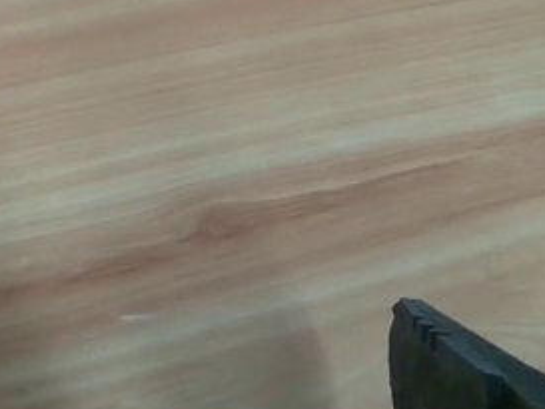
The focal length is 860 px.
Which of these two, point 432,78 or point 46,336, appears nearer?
point 46,336

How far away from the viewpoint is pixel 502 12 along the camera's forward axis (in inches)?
9.23

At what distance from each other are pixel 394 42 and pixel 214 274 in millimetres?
79

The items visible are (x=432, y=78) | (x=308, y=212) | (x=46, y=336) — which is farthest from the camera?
(x=432, y=78)

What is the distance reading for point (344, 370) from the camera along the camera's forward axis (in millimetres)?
186

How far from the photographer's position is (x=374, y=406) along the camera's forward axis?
0.605 ft

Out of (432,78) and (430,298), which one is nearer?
(430,298)

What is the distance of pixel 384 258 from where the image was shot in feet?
0.649

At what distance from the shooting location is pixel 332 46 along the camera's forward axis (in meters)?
0.215

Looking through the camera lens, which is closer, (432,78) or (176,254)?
(176,254)

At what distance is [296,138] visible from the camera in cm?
20.3

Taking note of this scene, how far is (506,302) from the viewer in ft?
0.665

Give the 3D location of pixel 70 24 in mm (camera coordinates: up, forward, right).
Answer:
(42, 197, -47)

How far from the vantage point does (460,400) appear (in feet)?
0.376

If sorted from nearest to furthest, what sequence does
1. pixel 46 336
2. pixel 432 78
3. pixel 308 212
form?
pixel 46 336 < pixel 308 212 < pixel 432 78

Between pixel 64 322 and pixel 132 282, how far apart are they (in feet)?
0.054

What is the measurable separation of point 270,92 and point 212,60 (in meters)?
0.016

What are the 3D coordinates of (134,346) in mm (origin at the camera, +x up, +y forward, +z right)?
(-29, 174, -29)

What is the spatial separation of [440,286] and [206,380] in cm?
5.9

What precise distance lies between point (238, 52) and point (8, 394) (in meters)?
0.096

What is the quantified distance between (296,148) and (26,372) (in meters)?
0.080

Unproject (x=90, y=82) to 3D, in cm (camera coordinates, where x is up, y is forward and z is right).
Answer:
(2.8, 19.3, -4.2)

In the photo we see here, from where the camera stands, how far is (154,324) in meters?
0.177
